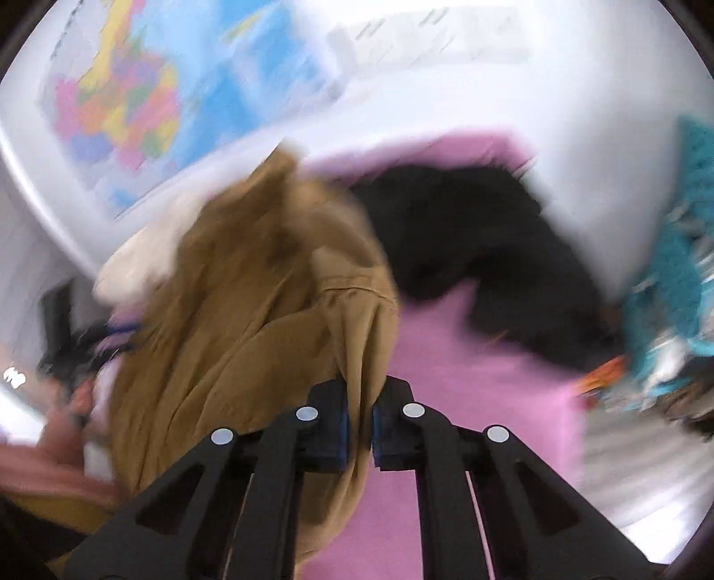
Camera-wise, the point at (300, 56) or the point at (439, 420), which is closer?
the point at (439, 420)
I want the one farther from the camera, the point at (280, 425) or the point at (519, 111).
the point at (519, 111)
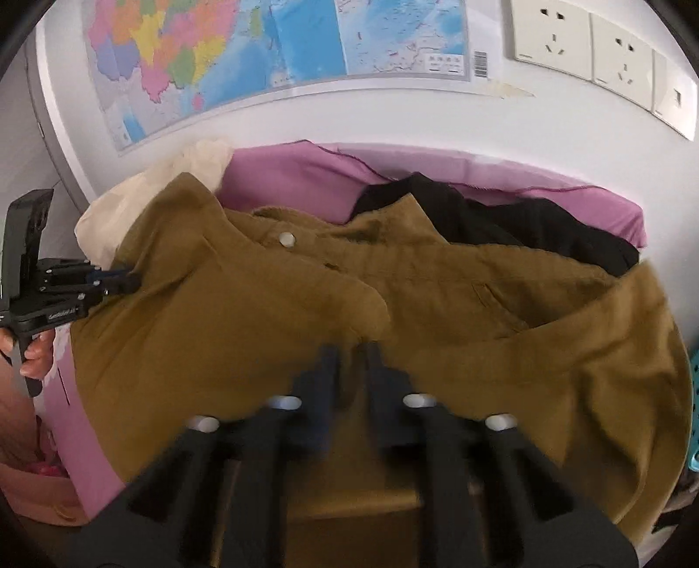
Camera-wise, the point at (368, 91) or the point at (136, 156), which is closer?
the point at (368, 91)
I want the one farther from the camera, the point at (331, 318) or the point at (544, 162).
the point at (544, 162)
